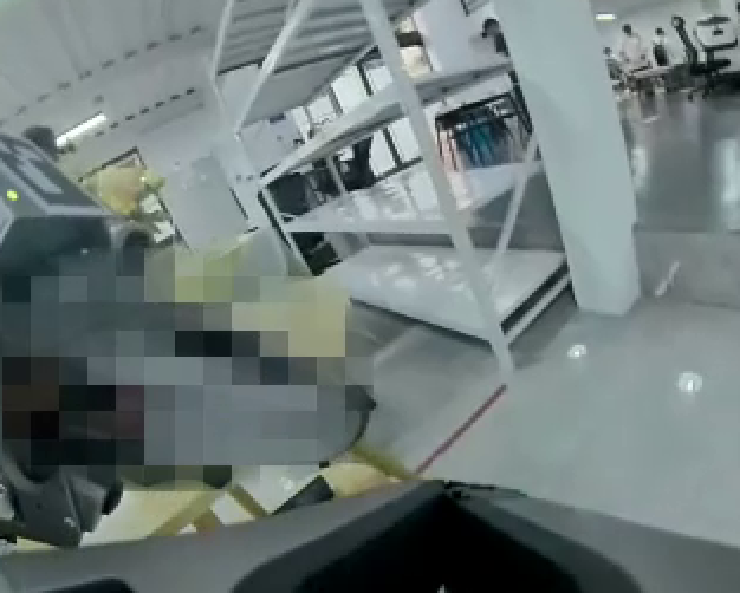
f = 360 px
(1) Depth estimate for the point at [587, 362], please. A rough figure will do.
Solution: about 107 cm
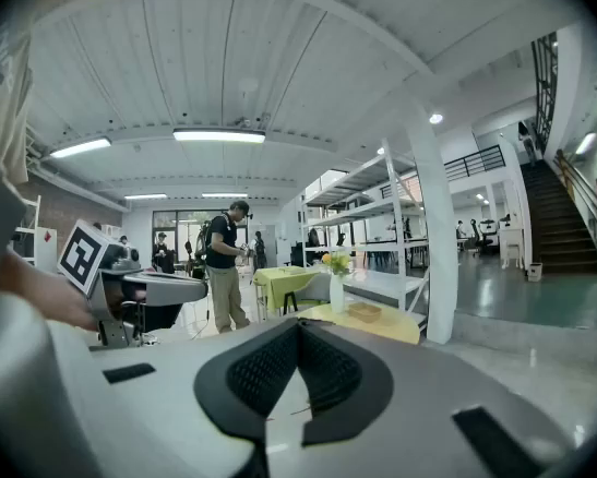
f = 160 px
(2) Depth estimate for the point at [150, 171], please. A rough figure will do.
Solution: about 276 cm
